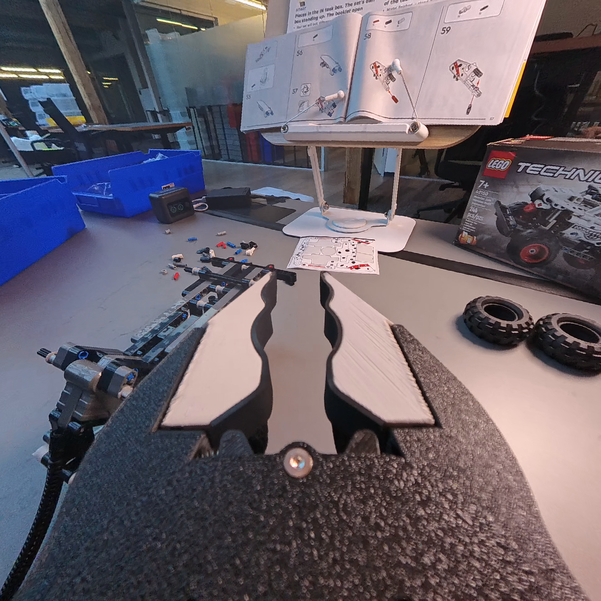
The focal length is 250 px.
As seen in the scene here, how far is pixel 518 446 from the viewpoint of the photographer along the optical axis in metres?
0.17

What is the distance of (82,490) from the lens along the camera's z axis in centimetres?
5.1

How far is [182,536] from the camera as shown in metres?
0.04

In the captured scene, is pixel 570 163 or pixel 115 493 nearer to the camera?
pixel 115 493

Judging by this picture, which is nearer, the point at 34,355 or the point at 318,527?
the point at 318,527

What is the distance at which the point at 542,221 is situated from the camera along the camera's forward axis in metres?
0.30

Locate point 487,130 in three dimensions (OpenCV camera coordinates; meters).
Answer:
(1.271, -1.158, 1.714)

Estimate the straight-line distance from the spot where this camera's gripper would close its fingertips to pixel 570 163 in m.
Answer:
0.34

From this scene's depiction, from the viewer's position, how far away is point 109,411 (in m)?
0.14

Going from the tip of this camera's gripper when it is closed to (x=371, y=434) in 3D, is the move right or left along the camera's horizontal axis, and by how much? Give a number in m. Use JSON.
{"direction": "right", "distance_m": 0.017}

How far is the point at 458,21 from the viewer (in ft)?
0.94

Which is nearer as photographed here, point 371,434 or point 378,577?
point 378,577

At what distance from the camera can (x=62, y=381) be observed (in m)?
0.24

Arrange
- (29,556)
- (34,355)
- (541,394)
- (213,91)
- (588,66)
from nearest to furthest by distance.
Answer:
(29,556) → (541,394) → (34,355) → (588,66) → (213,91)

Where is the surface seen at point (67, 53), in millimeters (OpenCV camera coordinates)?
(-3468, -3687, 3757)

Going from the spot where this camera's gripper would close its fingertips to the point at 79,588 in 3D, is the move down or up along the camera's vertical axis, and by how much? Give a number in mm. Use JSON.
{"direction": "down", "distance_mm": 57}

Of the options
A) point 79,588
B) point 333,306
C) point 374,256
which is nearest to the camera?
point 79,588

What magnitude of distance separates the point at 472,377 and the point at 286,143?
0.42m

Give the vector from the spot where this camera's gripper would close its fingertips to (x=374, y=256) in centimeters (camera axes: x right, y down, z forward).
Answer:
(11.5, -5.4, 23.9)

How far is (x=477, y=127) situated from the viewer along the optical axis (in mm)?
298

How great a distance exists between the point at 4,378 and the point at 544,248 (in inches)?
23.84

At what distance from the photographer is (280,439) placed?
0.19 m

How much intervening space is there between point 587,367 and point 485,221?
22.6 cm

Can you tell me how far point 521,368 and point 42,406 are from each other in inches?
16.44

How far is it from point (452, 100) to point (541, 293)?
0.25 m

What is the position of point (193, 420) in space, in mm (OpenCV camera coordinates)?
(-27, 30, 64)

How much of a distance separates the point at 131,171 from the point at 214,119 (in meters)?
5.48
